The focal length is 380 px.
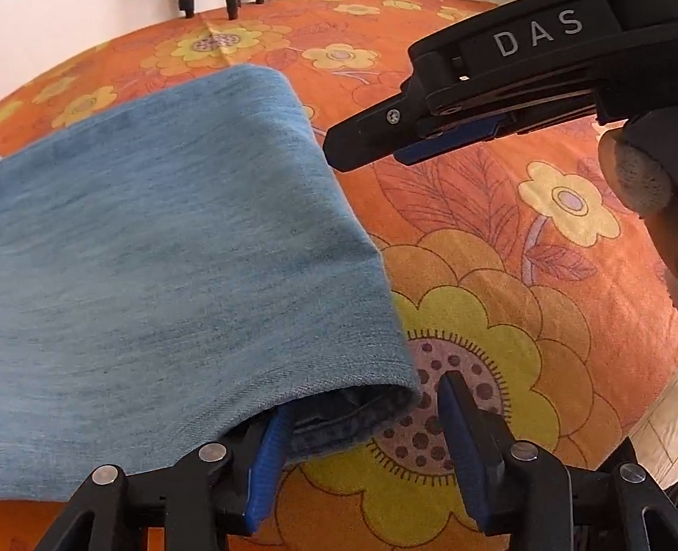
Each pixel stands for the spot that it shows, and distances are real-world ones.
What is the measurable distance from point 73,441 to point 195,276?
0.088 metres

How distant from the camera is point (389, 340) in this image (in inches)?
4.73

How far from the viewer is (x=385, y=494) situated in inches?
4.41

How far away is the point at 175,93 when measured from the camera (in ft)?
0.716

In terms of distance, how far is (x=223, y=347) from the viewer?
5.26 inches

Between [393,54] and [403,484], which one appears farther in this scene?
[393,54]

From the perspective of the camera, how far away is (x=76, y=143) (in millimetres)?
206

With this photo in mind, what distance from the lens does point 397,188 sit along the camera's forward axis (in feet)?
0.650

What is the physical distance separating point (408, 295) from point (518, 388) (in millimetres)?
61

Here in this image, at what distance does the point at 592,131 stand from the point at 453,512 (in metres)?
0.326

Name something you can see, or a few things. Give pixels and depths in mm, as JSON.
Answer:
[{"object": "orange floral tablecloth", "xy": [497, 340], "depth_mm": 146}]

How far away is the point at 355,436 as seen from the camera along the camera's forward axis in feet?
0.386

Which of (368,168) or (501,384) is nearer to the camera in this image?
(501,384)

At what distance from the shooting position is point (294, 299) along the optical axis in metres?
0.141

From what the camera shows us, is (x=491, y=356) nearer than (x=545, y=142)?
Yes

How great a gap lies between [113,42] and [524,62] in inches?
22.35

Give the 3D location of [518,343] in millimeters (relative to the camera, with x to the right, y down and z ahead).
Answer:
(76, 29, 145)

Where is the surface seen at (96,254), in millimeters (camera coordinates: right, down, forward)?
(-122, -11, 159)
